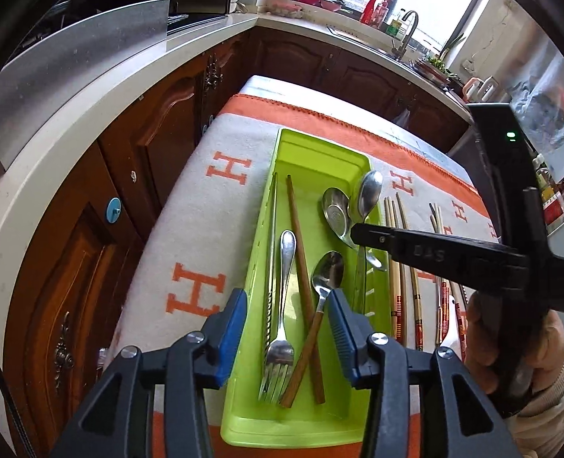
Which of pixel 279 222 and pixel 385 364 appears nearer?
pixel 385 364

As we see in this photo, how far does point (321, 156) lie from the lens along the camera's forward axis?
27.2cm

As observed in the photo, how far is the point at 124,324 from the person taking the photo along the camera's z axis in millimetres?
145

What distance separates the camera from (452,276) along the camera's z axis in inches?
3.74

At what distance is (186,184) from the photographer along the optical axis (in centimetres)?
22.9

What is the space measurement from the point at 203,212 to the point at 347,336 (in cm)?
18.1

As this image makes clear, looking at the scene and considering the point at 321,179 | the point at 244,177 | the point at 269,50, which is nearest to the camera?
the point at 244,177

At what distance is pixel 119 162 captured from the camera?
0.24 metres

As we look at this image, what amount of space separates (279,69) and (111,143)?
2.656 ft

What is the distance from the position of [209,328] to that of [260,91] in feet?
1.42

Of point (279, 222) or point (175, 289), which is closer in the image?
point (175, 289)

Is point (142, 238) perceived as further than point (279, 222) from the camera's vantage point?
Yes

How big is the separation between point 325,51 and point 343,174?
2.452ft

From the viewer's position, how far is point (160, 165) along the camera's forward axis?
0.39 meters

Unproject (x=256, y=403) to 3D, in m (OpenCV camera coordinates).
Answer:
(-0.020, 0.134, 0.138)

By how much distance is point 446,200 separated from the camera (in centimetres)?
36.8

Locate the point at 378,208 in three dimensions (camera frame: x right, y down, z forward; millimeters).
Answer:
(97, -21, 216)

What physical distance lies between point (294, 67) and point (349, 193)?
77.6 cm

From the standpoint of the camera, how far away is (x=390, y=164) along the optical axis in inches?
14.14

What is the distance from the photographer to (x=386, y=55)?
2.570 ft

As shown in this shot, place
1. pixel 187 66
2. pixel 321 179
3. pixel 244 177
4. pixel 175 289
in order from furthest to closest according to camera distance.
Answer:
pixel 187 66 → pixel 321 179 → pixel 244 177 → pixel 175 289

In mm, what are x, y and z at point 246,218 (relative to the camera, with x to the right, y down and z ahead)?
(-35, -10, 225)

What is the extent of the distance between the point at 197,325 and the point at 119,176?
0.24 meters
